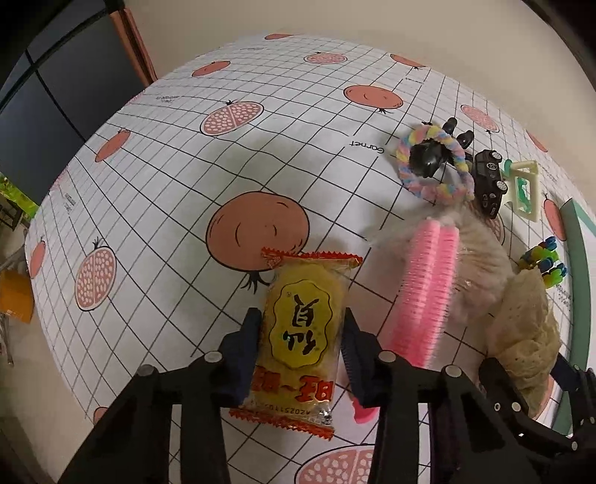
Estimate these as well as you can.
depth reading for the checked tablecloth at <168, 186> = 173 millimeters.
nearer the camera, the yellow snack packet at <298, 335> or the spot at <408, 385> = The spot at <408, 385>.
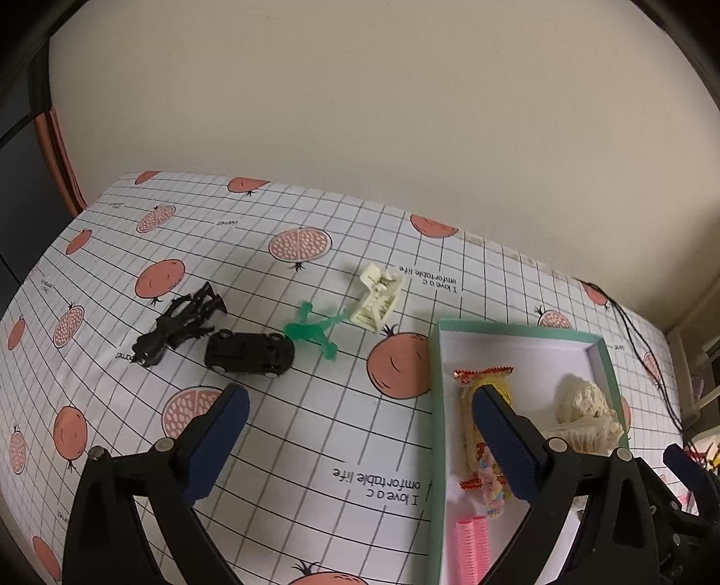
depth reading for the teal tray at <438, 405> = 194 millimeters.
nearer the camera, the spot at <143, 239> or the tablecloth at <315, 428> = The tablecloth at <315, 428>.
